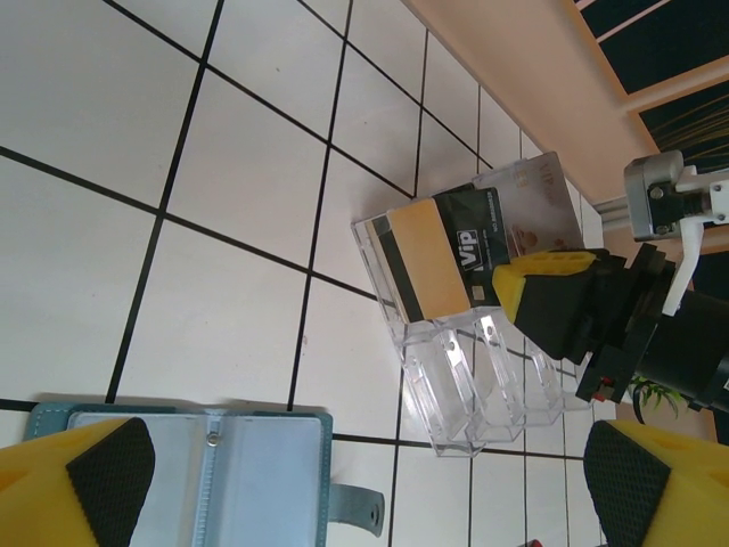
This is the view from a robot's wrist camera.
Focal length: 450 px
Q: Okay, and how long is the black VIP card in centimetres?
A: Around 8.5 cm.
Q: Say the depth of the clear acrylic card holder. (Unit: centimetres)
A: Around 40.2 cm.
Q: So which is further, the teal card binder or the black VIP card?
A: The black VIP card.
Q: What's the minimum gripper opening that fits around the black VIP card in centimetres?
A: Around 3.9 cm.
